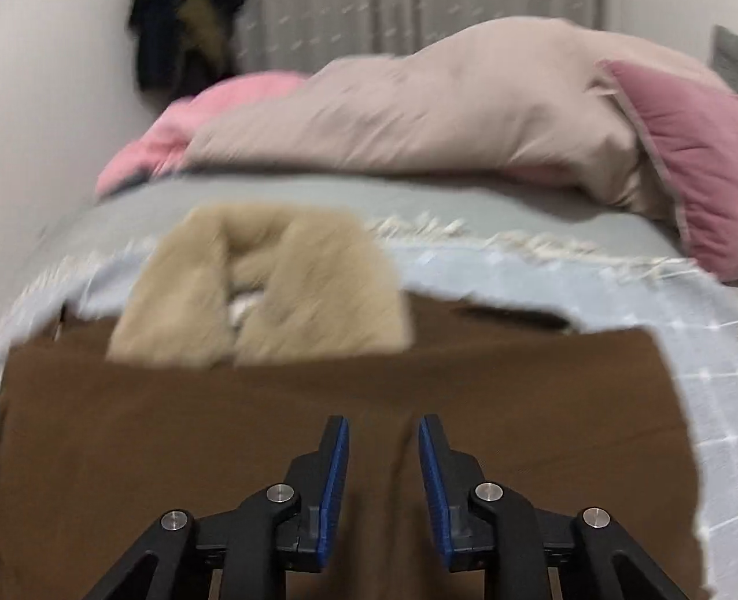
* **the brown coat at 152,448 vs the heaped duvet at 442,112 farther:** heaped duvet
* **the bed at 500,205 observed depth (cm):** 43.9
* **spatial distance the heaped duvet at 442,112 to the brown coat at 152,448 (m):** 0.522
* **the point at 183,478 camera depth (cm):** 15.6
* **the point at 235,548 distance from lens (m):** 0.055
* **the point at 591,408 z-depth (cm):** 16.8
